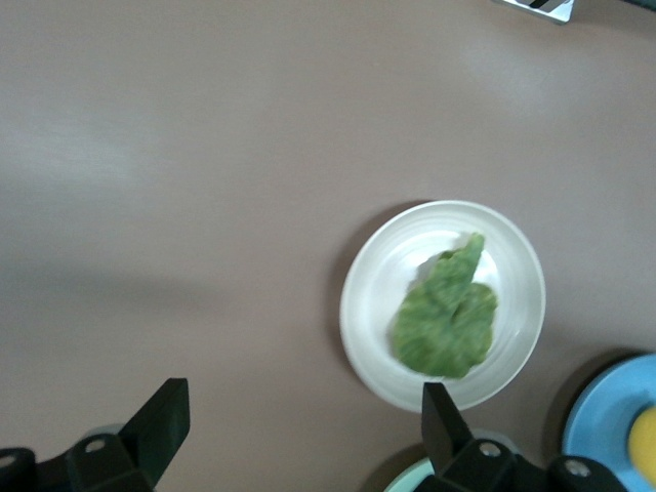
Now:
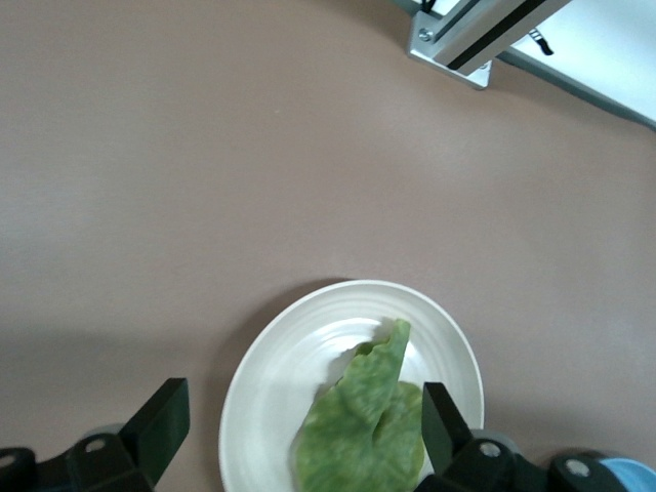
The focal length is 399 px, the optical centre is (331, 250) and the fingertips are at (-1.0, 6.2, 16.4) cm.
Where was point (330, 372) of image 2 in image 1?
[419, 272]
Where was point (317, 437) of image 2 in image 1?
[409, 318]
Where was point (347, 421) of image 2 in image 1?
[432, 308]
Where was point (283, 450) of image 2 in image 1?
[384, 325]
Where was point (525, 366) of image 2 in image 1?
[587, 276]
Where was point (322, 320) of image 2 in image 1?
[413, 232]
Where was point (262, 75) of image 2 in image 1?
[364, 33]
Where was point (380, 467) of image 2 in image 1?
[457, 344]
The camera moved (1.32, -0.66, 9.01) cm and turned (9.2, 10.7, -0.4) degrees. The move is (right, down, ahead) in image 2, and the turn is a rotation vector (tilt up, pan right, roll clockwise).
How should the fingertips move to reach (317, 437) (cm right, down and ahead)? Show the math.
Match in image 1: (409, 318)
Lens distortion: small
With the camera's turn undone = (409, 318) rotated by (-9.2, -10.7, 0.4) degrees = (334, 385)
Shift in y = 385 - 437 = -52 px
Pixels from centre = 385 - 250 = 135 px
Depth = (focal length × move down - pixels from centre × move ahead) / shift = (399 × (-0.66) - 135 × 9.01) / (-52) = (-263.34 - 1216.35) / (-52) = -1479.69 / (-52) = 28.5 cm
Right of the camera = (x - centre x) × depth / focal length = (317 - 331) × 28.5 / 399 = -1.0 cm
Down from the camera = (y - centre y) × depth / focal length = (437 - 250) × 28.5 / 399 = 13.4 cm
Offset = (right, down, depth) - fingertips = (-1.0, 13.4, 28.5) - (-1.0, 6.2, 16.4) = (0.0, 7.2, 12.1) cm
If I closed now, would that point be between the fingertips? no
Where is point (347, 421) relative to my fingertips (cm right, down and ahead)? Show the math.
Match in image 1: (432, 308)
Lens distortion: small
With the camera's turn undone = (432, 308) rotated by (-9.2, -10.7, 0.4) degrees = (357, 373)
Shift in y = 373 - 421 = -48 px
Pixels from centre = 373 - 250 = 123 px
Depth = (focal length × move down - pixels from centre × move ahead) / shift = (399 × (-0.66) - 123 × 9.01) / (-48) = (-263.34 - 1108.23) / (-48) = -1371.57 / (-48) = 28.6 cm
Right of the camera = (x - centre x) × depth / focal length = (347 - 331) × 28.6 / 399 = 1.1 cm
Down from the camera = (y - centre y) × depth / focal length = (421 - 250) × 28.6 / 399 = 12.3 cm
Offset = (right, down, depth) - fingertips = (1.1, 12.3, 28.6) - (-1.0, 6.2, 16.4) = (2.1, 6.1, 12.2) cm
If I closed now, would that point be between the fingertips? no
